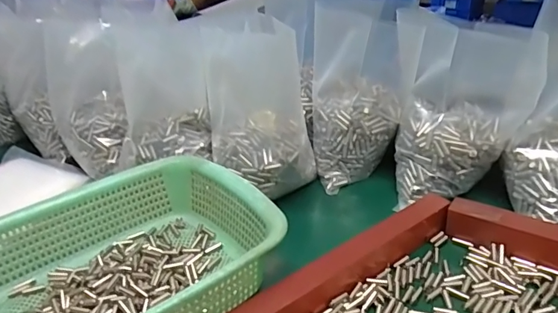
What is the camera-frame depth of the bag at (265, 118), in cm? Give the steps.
Opposite edges: (247, 20), (276, 198)
Real size parallel to the image plane ≈ 21.7 cm
Apparent size = √((276 − 247)² + (198 − 20)²) = 180 px
Focal length ≈ 440 px
Depth = focal length × real size ÷ apparent size = 440 × 21.7 ÷ 180 = 53.0 cm
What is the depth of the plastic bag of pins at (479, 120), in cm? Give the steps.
Opposite edges: (401, 8), (401, 210)
Real size parallel to the image plane ≈ 23.1 cm
Apparent size = 210 − 8 = 202 px
Depth = focal length × real size ÷ apparent size = 440 × 23.1 ÷ 202 = 50.3 cm
